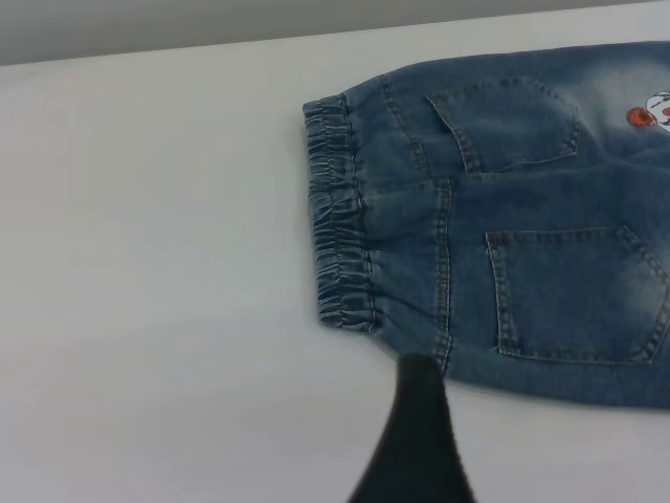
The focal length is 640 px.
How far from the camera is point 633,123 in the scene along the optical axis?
1.938 ft

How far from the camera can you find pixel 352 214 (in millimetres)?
528

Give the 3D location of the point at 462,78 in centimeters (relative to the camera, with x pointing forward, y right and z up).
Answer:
(62.7, 11.7, 17.7)

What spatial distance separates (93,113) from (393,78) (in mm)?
290

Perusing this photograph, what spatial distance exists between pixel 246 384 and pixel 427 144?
0.873 ft

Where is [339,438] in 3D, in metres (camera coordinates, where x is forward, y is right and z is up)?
(0.434, -0.002, -0.121)

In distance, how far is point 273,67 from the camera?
2.196 ft

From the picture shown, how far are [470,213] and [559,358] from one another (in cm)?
13.7

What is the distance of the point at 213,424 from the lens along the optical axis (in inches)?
17.25

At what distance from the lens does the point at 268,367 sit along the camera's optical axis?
464 mm

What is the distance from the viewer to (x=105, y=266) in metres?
0.514

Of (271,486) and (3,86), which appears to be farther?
(3,86)

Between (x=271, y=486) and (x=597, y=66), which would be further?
(x=597, y=66)

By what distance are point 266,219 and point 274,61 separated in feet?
0.709

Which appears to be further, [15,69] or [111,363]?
[15,69]

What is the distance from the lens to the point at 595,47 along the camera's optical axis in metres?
0.655

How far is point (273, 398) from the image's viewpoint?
0.450 meters

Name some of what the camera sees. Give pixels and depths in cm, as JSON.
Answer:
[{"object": "waistband", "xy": [338, 216], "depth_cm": 52.7}]
